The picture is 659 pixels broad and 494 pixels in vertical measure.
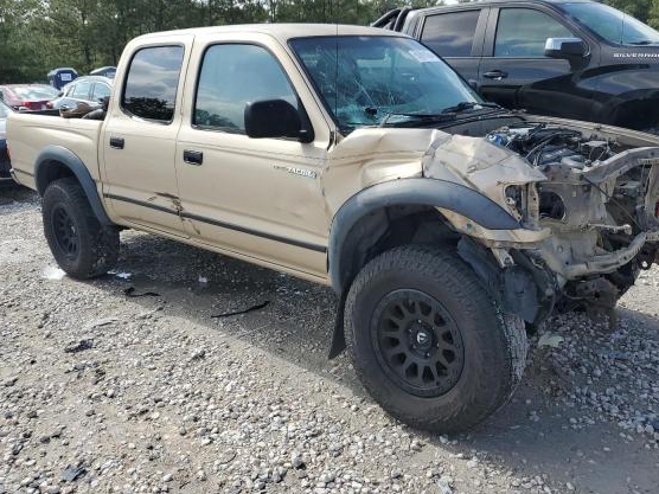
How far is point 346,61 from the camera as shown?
364 cm

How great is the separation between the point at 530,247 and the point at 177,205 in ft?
7.95

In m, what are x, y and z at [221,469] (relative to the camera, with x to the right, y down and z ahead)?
(-0.48, 0.99, 2.81)

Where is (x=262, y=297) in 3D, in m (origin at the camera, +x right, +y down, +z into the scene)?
(-0.50, 0.38, 4.72)

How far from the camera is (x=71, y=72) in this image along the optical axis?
24.7m

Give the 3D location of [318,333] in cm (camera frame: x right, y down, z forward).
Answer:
(-7, 56, 411)

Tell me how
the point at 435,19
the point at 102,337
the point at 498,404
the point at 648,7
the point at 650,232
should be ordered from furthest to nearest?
the point at 648,7, the point at 435,19, the point at 102,337, the point at 650,232, the point at 498,404

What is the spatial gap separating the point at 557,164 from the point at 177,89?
252 centimetres

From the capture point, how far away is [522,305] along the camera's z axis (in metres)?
2.65

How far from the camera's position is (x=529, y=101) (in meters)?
6.07

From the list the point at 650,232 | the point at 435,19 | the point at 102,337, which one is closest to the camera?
the point at 650,232

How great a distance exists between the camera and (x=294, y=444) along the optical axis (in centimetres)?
296

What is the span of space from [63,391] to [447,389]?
214cm

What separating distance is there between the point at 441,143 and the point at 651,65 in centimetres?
363

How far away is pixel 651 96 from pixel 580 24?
3.31 feet

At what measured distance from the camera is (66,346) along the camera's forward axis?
13.5 ft

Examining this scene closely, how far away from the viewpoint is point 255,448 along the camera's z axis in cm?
294

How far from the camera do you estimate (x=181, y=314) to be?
14.8 ft

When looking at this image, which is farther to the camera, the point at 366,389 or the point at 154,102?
the point at 154,102

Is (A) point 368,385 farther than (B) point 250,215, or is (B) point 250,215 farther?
(B) point 250,215

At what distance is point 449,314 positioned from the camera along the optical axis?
274cm

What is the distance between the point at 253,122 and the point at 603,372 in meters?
2.33
